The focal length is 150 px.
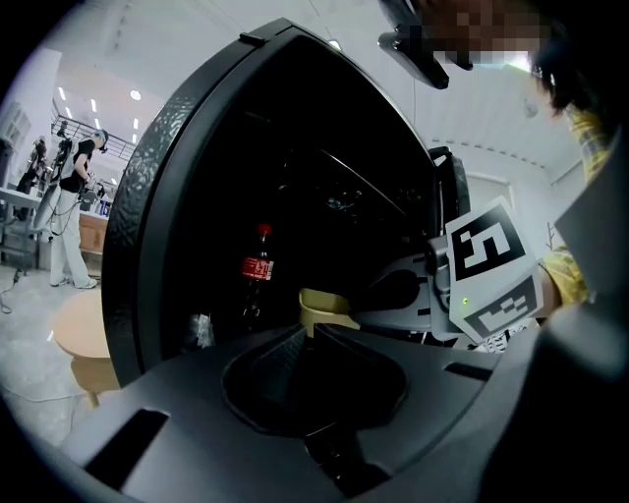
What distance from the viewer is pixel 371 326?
150 millimetres

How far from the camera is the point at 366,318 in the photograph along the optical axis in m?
0.15

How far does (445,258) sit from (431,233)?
125 millimetres

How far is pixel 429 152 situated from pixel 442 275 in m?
0.24

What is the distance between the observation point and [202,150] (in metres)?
0.06

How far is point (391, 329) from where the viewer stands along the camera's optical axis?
130 mm

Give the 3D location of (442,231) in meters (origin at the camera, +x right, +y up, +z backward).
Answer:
(0.210, 0.034, -0.195)

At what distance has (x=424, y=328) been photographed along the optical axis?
10.4 centimetres

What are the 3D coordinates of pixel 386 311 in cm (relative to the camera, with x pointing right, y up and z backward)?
(7.5, -6.2, -13.8)

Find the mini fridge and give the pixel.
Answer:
(146, 216)

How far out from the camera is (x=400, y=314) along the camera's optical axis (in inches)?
4.96

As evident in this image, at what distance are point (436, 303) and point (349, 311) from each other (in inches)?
4.04

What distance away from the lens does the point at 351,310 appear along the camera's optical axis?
17.7 centimetres

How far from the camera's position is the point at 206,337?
13.2 centimetres

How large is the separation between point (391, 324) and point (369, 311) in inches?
1.19
